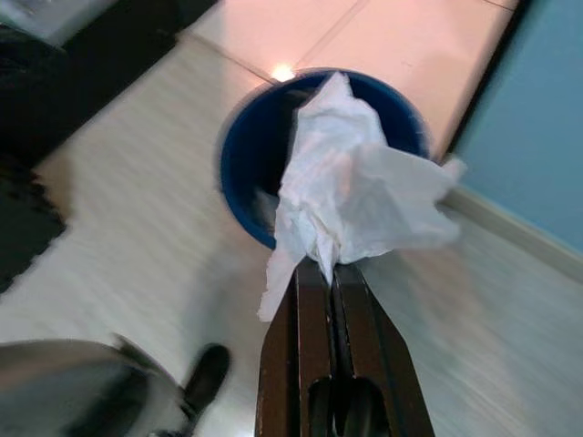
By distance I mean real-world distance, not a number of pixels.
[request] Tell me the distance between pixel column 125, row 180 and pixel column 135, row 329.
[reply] 35.6 cm.
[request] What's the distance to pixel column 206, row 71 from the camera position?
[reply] 100.6 cm.
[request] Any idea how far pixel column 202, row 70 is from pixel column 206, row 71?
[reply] 1.2 cm.
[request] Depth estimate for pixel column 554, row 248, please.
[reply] 68.9 cm.
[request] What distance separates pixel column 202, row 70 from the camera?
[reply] 101.0 cm.
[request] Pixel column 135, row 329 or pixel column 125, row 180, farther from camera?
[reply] Pixel column 125, row 180.
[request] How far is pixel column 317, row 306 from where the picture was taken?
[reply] 7.7 cm.
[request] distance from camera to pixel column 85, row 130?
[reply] 95.1 cm.
